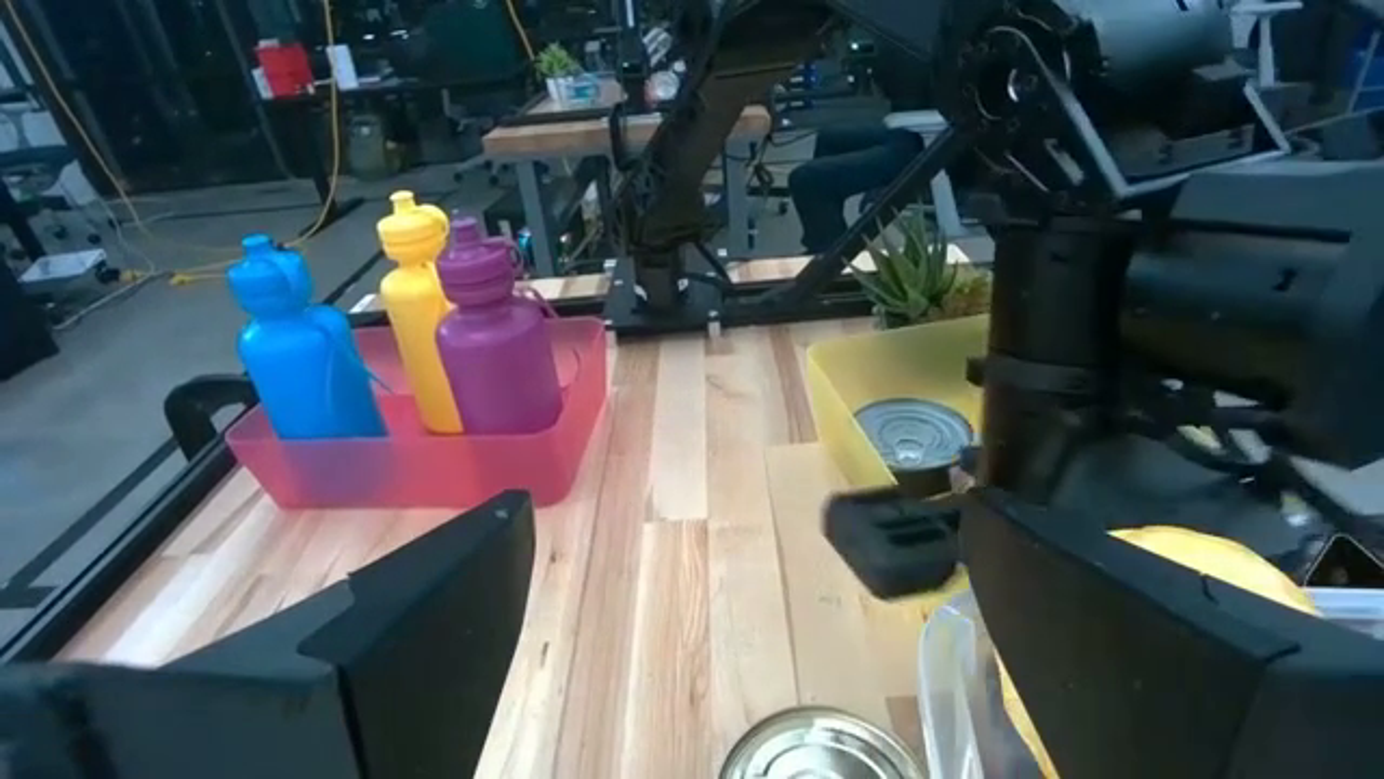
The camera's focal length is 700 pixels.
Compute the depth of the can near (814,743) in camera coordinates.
29.3 cm.
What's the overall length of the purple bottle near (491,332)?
14.4 cm.
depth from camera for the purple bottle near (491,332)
44.7 cm.
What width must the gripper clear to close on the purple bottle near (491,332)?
6.9 cm.
